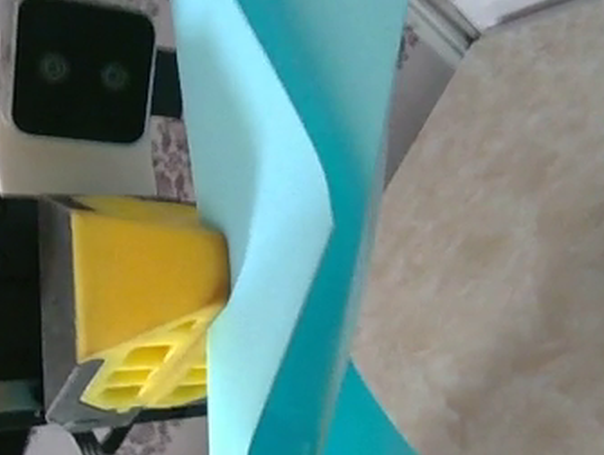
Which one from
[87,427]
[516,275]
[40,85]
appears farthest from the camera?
[516,275]

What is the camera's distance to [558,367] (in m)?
0.447

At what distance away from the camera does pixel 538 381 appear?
17.78 inches

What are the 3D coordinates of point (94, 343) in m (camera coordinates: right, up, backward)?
(-0.043, -0.024, -0.145)

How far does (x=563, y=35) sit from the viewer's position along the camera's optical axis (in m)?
0.690

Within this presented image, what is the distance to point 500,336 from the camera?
19.93 inches

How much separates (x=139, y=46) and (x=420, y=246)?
19.09 inches

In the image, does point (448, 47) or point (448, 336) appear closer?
point (448, 336)

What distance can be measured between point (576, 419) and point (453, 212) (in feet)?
0.915

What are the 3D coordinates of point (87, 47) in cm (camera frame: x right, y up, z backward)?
(-6.3, 5.3, -21.2)

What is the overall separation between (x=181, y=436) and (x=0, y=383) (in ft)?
2.039

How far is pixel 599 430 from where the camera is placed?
0.393 metres

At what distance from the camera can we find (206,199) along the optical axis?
0.497 feet

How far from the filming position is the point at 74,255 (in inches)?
5.93

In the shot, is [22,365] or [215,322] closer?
[215,322]

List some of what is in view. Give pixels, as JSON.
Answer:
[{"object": "sheet", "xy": [292, 201]}]

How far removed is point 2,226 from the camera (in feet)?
0.640

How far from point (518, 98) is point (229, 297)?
23.80 inches
